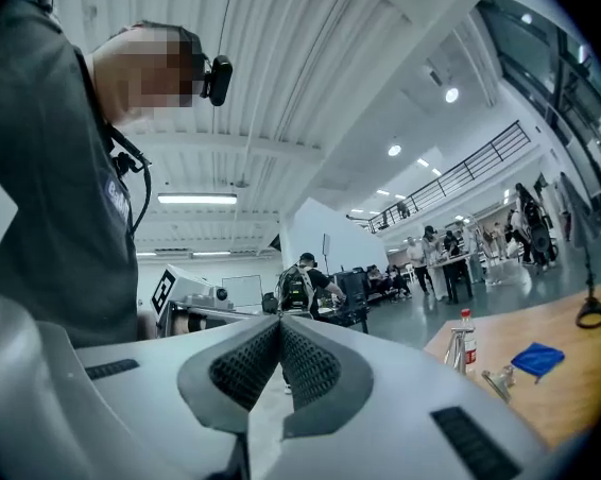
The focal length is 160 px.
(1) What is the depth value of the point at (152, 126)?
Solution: ~1.113 meters
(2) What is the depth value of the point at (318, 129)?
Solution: ~1.779 meters
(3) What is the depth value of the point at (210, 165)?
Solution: ~1.926 meters
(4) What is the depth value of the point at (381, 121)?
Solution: ~2.294 meters
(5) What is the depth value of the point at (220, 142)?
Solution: ~1.509 meters
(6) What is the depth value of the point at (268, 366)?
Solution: ~0.086 meters
